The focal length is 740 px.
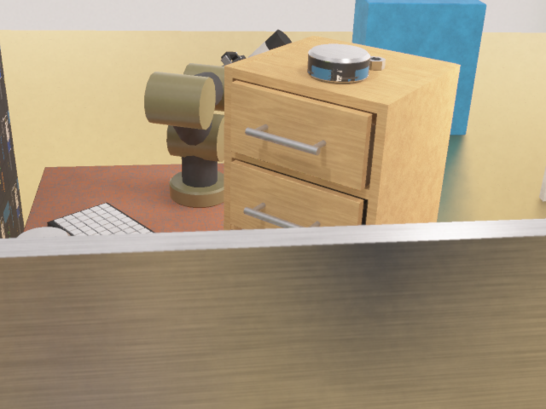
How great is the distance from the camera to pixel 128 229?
135.8 centimetres

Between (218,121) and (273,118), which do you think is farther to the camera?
(218,121)

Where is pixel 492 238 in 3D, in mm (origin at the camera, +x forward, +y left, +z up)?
(421, -126, -19)

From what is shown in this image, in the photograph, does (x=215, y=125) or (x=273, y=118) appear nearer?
(x=273, y=118)

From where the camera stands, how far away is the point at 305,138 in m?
0.994

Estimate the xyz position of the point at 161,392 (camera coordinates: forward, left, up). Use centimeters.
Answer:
(43.8, 6.6, -11.2)

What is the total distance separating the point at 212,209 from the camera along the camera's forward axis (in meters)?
1.480

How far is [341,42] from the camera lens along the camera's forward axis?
3.912 ft

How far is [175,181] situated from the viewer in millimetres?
1510

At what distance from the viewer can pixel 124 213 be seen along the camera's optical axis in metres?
1.421

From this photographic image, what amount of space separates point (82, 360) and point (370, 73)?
720mm

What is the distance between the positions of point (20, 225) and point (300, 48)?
84.6 centimetres

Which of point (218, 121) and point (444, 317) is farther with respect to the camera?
point (218, 121)

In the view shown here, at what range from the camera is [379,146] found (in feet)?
3.104

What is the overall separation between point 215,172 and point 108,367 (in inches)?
42.55

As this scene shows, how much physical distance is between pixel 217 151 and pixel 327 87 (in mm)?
497

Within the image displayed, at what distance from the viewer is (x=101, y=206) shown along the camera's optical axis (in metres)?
1.436
